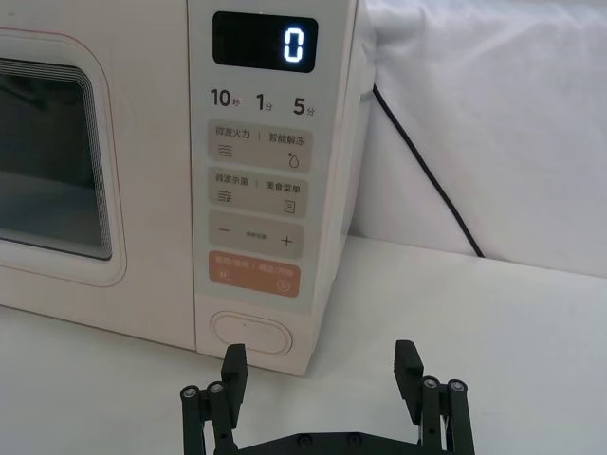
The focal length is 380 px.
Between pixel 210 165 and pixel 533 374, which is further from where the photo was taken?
pixel 533 374

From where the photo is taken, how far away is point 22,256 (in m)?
0.271

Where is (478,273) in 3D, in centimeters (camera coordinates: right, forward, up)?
(20.9, 44.1, -5.2)

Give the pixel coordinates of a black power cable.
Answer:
[423, 163]

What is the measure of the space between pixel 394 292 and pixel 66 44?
0.334 m

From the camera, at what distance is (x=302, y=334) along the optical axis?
23.9cm

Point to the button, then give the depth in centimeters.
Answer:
(248, 334), 24.7 centimeters

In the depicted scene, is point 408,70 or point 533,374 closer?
point 533,374

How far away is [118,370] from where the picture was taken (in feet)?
0.857

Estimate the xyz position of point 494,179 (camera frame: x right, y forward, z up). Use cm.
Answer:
(22.9, 44.3, 6.0)

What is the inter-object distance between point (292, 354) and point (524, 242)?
36.2 cm

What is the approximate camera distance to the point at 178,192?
8.61 inches

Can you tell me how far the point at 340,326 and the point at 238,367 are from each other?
0.183m

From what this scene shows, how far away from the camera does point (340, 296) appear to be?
373 mm

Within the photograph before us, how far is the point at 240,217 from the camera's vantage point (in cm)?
21.5

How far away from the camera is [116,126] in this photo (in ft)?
0.695

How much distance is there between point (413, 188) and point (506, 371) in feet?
0.813

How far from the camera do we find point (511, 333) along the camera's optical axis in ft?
1.112

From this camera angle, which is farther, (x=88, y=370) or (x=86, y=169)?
(x=88, y=370)
